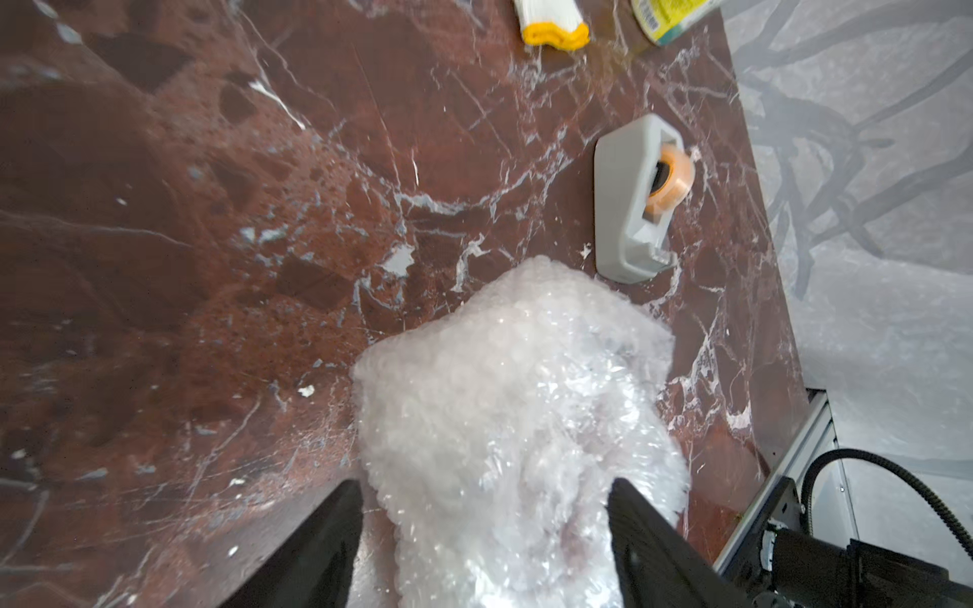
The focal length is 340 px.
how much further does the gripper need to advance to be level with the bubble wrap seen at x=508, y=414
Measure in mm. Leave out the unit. 26
